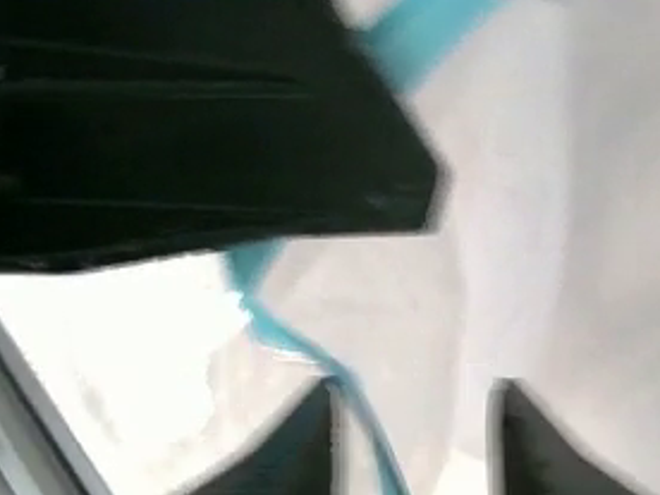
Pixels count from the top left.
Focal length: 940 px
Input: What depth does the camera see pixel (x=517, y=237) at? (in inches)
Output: Pixel (x=517, y=237) sits about 12.3 inches away.
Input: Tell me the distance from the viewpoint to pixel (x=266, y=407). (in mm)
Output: Around 344 millimetres.
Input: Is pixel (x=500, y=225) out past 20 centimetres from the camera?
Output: yes
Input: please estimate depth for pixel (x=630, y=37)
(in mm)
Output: Depth: 304 millimetres.
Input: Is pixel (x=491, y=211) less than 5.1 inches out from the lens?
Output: no
